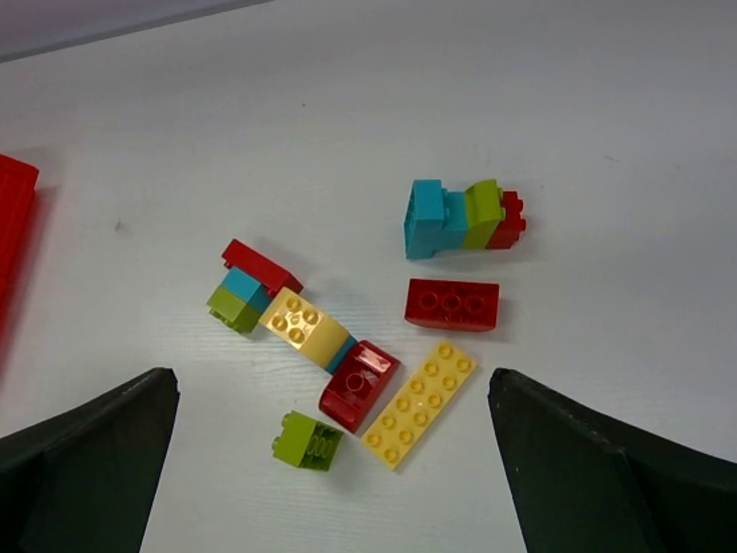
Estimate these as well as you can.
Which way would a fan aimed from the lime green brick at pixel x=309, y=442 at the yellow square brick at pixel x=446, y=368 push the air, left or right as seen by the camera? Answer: right
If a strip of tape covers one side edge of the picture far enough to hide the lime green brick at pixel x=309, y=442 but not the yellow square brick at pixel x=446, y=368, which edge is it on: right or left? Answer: left
